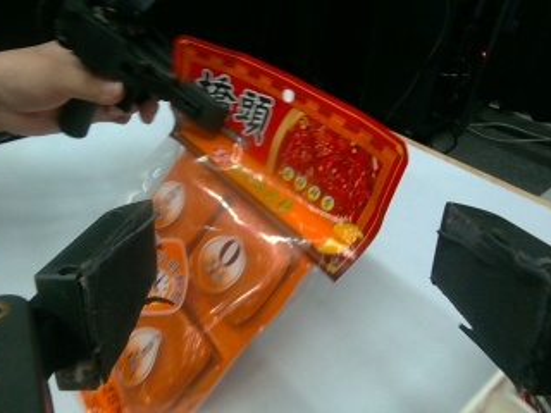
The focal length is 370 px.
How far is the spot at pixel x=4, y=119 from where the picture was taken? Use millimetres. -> Around 291 millimetres
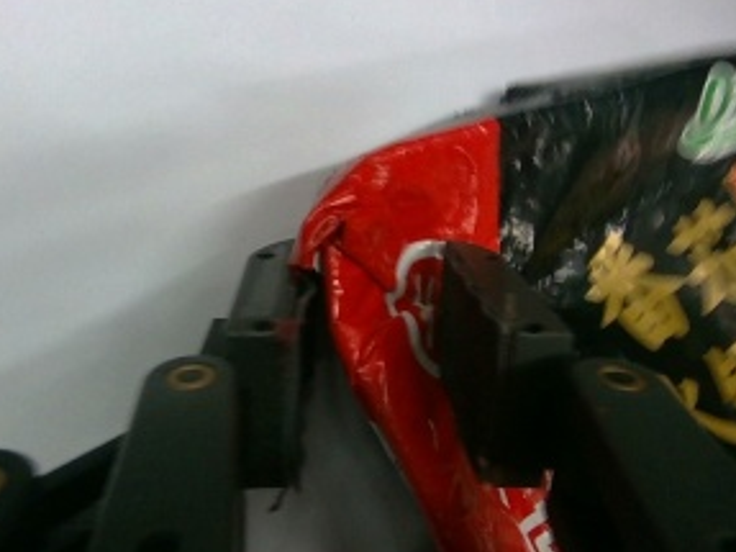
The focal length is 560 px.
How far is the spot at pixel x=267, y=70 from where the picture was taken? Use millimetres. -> Around 127 millimetres
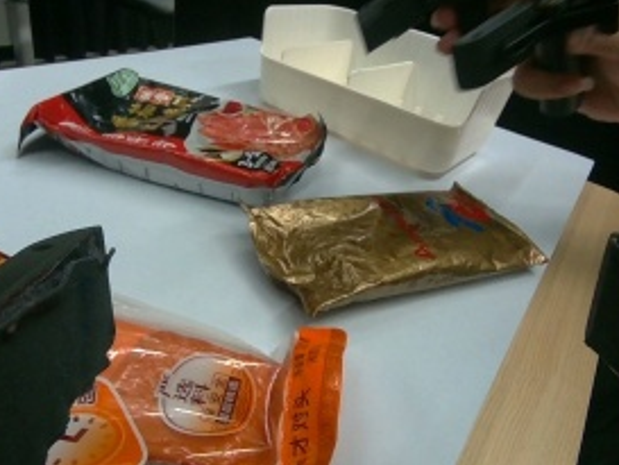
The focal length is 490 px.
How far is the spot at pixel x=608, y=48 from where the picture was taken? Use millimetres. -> Around 266 millimetres
